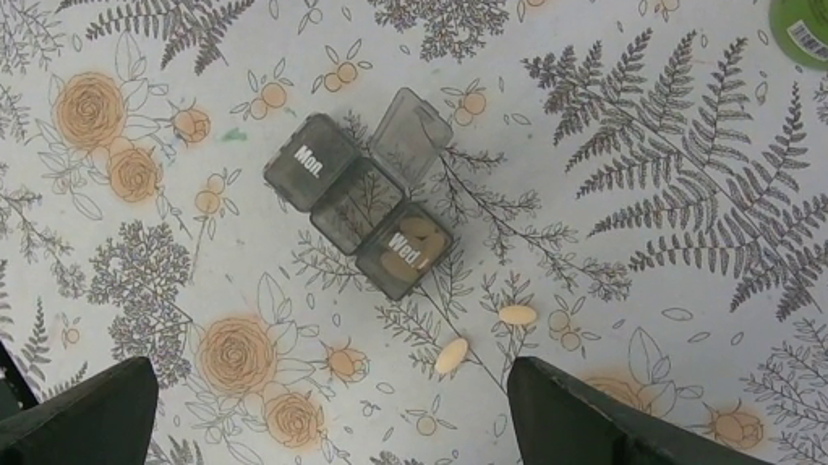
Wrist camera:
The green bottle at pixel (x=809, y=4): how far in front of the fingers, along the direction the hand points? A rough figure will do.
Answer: The approach depth from the fingertips to the green bottle at pixel (x=809, y=4) is about 6 inches.
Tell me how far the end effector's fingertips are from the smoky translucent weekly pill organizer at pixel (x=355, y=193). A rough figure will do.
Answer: Measured at the fingertips, my distance to the smoky translucent weekly pill organizer at pixel (x=355, y=193) is 6 inches.
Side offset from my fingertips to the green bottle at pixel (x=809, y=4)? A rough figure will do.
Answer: Laterally, the green bottle at pixel (x=809, y=4) lies away from the gripper tips by 7 inches right.
